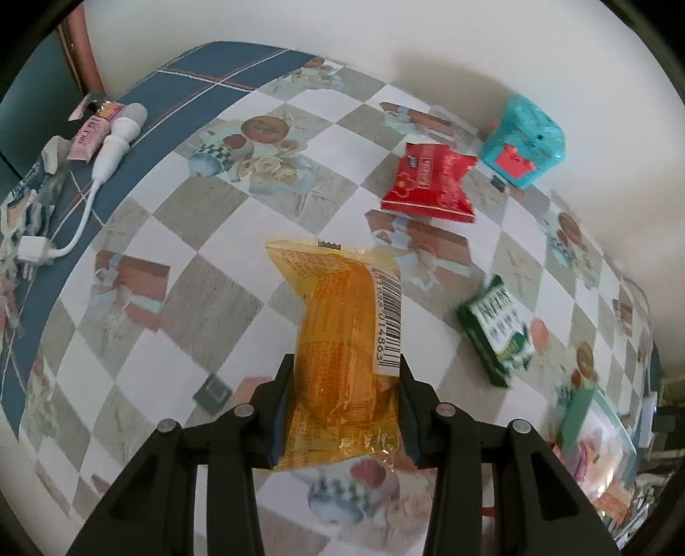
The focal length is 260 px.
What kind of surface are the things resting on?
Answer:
A table with a checked, patterned cover
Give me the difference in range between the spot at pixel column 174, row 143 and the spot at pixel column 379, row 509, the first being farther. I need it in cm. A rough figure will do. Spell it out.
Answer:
six centimetres
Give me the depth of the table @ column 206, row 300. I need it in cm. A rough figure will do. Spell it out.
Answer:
sixteen centimetres
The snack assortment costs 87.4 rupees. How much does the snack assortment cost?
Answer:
87.4 rupees
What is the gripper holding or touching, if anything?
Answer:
The gripper has an orange-yellow plastic packet with a barcode between its black jaws.
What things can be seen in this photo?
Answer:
An orange-yellow packet, a red packet, a turquoise packet, a green and white packet, a white cable with a plug, and a box of small items at the right edge.
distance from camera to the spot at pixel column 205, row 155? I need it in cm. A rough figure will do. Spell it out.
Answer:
twenty centimetres
